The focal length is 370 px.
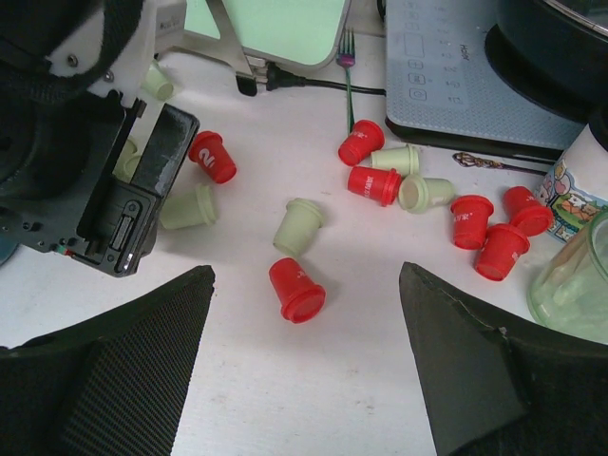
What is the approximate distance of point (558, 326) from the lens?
0.923 feet

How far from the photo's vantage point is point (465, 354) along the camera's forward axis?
0.088m

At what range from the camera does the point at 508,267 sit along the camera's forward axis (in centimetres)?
30.6

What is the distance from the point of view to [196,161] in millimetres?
350

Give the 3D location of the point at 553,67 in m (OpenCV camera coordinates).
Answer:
(0.226, -0.149, 0.339)

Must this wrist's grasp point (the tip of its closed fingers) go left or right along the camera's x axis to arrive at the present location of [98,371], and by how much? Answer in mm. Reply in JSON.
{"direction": "left", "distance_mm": 34}

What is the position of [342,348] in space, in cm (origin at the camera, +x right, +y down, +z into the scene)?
(2.7, 8.9, 28.1)

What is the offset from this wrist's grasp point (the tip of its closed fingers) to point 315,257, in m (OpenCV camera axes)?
(0.013, 0.006, 0.172)

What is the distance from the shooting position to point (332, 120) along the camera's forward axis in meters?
0.415

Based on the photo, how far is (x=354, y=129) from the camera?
1.222 ft

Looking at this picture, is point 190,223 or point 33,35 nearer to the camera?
point 33,35

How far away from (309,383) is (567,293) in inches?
7.56

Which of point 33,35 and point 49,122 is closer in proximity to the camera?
point 33,35

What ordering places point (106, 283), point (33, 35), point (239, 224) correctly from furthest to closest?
1. point (239, 224)
2. point (106, 283)
3. point (33, 35)

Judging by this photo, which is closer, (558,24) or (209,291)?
(209,291)

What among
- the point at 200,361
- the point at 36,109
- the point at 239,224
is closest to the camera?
the point at 36,109

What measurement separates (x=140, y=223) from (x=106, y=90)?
7.0 cm

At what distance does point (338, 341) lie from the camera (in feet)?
0.929

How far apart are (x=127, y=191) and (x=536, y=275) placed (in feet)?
1.089

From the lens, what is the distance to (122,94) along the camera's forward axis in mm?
180

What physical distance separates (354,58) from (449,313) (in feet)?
1.454

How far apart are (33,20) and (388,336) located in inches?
10.70

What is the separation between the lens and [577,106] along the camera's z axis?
36.3 cm

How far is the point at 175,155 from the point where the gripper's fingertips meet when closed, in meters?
0.108

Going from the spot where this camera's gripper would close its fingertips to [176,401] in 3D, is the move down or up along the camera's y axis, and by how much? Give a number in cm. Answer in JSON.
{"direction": "down", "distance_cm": 3.4}

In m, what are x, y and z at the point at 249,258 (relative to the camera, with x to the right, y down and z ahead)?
(-0.048, 0.024, 0.315)
